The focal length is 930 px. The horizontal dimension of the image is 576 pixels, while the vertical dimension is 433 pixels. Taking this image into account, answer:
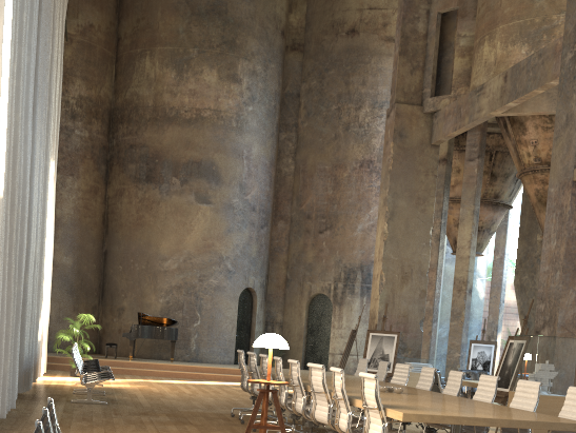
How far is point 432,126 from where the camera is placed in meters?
21.3

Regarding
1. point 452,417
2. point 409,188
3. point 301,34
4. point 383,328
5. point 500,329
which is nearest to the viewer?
point 452,417

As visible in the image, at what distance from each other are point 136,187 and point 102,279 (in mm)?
2974

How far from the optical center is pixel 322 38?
28992 millimetres

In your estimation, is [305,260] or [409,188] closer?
[409,188]

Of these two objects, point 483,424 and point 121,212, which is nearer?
point 483,424

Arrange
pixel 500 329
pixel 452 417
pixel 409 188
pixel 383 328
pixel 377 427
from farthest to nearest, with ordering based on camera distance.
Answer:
pixel 500 329, pixel 409 188, pixel 383 328, pixel 377 427, pixel 452 417

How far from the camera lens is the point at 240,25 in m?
27.5

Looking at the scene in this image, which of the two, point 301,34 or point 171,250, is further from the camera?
point 301,34

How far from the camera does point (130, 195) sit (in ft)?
88.4

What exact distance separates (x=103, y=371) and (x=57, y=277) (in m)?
9.89

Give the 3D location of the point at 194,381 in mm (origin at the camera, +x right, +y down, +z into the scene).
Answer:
(-2279, 3968, 22237)

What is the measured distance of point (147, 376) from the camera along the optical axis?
2302 centimetres

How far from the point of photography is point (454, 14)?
2283 cm

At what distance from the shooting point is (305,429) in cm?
1264

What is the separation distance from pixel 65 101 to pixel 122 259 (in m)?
4.52

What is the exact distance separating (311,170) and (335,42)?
12.0 feet

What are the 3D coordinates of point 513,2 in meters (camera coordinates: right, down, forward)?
(4.17, -3.86, 18.59)

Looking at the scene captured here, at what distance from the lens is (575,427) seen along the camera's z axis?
7.17 m

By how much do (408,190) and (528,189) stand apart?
276cm

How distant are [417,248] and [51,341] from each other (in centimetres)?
1088

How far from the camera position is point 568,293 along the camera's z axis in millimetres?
13996

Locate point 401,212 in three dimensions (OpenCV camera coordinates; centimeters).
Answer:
(250, -6, 2093)
